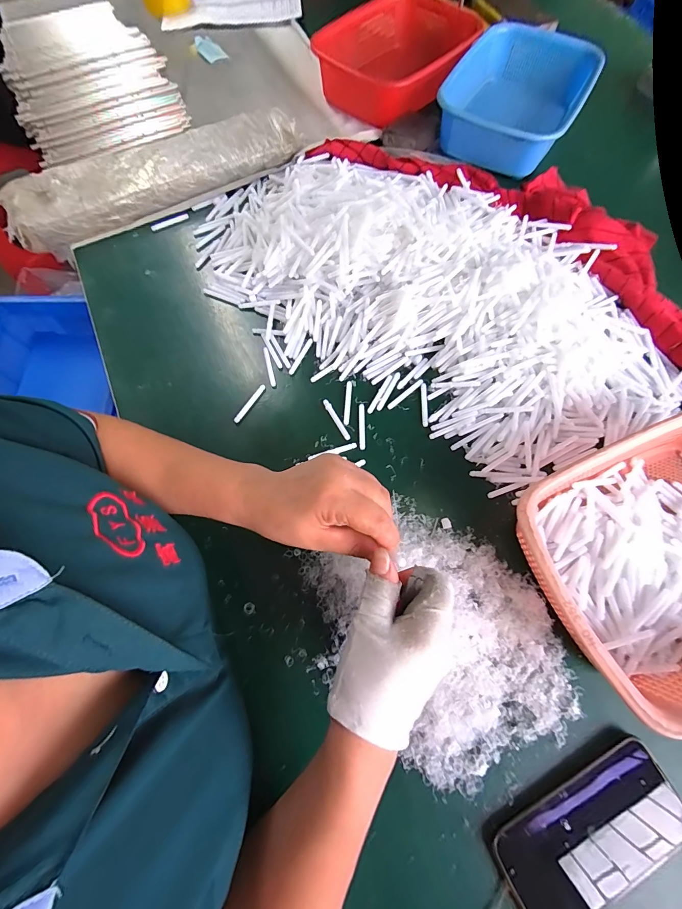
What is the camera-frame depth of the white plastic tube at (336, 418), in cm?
44.3
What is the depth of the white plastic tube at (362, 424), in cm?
44.1
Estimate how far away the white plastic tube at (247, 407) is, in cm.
45.0
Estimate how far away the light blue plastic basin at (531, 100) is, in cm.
62.5
